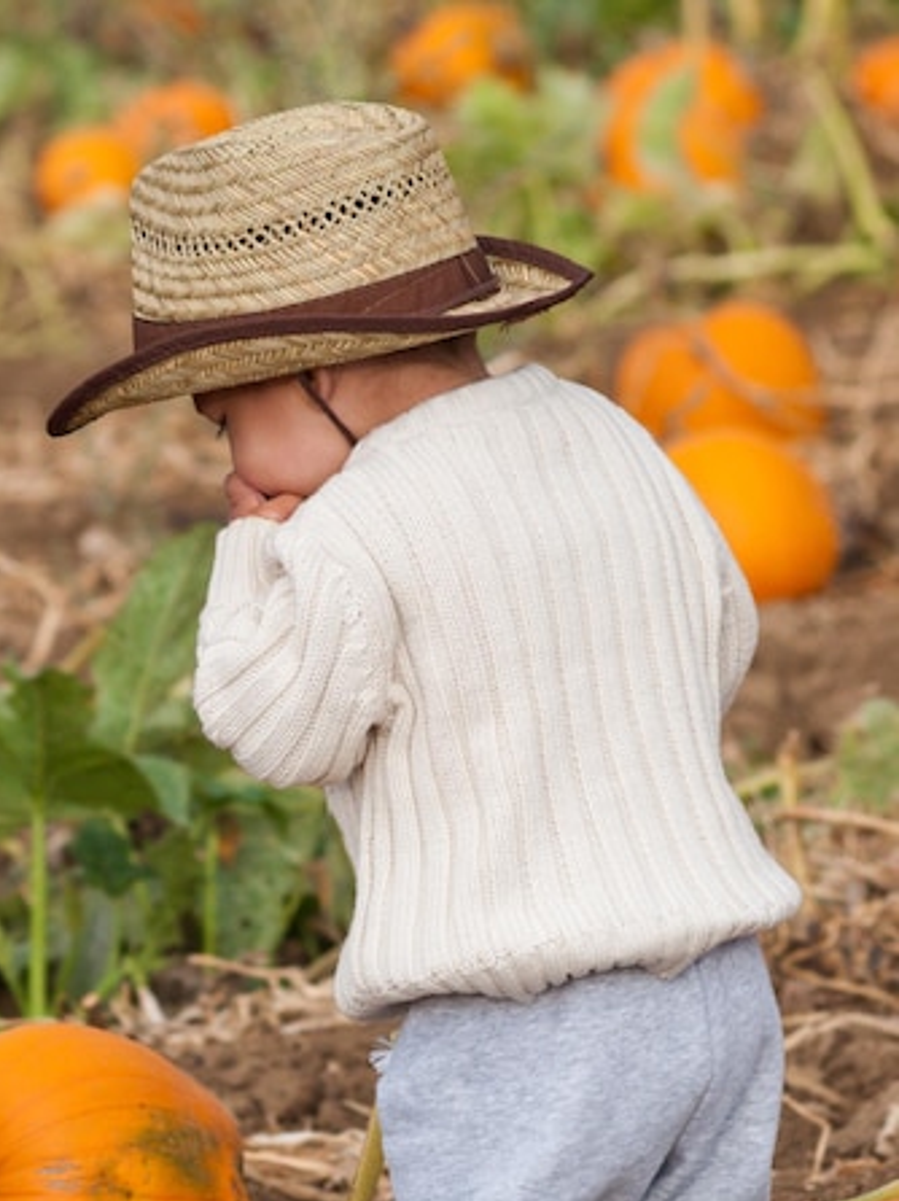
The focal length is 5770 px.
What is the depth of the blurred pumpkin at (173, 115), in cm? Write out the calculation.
Endpoints: (120, 134), (225, 94)
Actual size: about 34.8 cm
Size in pixels = sqrt((225 - 120)^2 + (134 - 94)^2) = 112 px
Distance from the camera = focal length * actual size / size in pixels = 5770 * 34.8 / 112 = 1792.8 cm
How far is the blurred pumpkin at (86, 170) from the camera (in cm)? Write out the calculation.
Endpoints: (34, 168), (139, 168)
Actual size: about 32.9 cm
Size in pixels = 139 - 34 = 105 px
Distance from the camera = focal length * actual size / size in pixels = 5770 * 32.9 / 105 = 1807.9 cm
